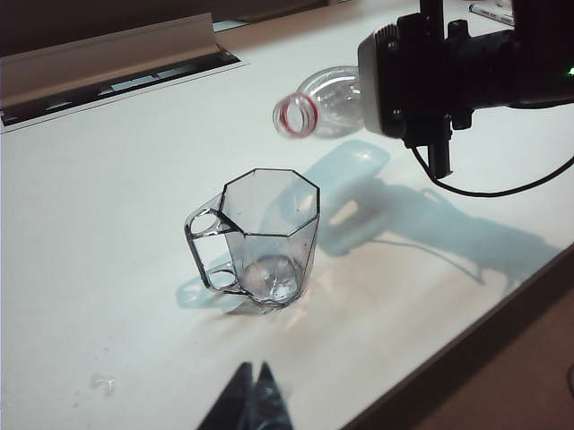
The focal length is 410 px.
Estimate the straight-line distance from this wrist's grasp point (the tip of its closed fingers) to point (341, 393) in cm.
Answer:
24.1

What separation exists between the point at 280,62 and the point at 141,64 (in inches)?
9.49

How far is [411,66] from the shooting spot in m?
0.30

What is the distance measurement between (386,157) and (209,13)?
45.4 cm

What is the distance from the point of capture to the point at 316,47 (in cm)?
77.0

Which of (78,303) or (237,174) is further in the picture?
(237,174)

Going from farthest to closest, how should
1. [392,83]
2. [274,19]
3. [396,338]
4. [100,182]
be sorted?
[274,19], [100,182], [396,338], [392,83]

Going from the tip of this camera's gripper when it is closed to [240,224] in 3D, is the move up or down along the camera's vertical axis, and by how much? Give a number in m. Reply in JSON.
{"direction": "up", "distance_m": 0.031}

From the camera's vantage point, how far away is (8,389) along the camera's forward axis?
12.19 inches

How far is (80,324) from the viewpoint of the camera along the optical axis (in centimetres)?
35.0

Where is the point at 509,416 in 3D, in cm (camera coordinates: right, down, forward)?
(47.6, 44.3, 90.3)

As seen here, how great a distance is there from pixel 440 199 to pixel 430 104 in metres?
0.18

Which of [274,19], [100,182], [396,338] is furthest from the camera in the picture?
[274,19]

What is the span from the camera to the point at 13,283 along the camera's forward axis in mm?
380

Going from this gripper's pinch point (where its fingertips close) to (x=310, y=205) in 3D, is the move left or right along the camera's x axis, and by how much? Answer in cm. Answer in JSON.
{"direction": "right", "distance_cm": 2.2}

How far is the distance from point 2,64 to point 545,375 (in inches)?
49.17

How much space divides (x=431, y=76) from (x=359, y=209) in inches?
7.05

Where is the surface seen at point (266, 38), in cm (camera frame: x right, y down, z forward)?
(-5.4, -34.9, 80.0)

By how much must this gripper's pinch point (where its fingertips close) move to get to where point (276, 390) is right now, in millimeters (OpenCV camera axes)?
(-4, 94, 214)

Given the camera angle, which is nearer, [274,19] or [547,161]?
[547,161]

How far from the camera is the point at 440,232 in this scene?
431 millimetres

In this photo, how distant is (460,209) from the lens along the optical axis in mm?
457

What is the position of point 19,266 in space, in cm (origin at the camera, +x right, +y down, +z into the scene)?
(-26.5, 4.9, 39.4)

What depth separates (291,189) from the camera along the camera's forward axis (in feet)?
1.11

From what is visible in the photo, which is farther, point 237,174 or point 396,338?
point 237,174

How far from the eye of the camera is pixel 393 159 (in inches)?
20.50

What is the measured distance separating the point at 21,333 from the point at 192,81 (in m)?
0.46
